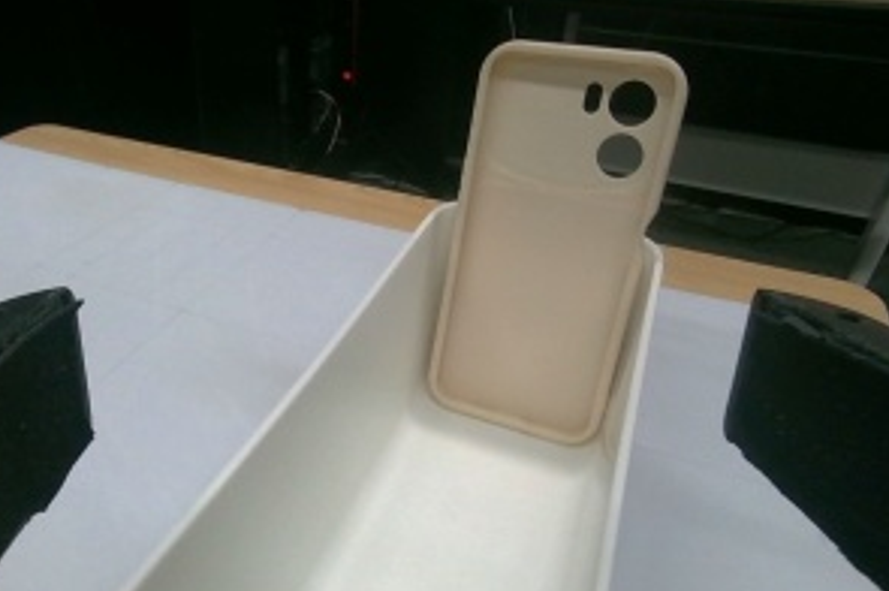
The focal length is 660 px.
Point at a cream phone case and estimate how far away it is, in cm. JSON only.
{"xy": [580, 104], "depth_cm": 26.9}
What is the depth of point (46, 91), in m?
1.56
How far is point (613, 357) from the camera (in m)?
0.28
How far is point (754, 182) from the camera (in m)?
1.60
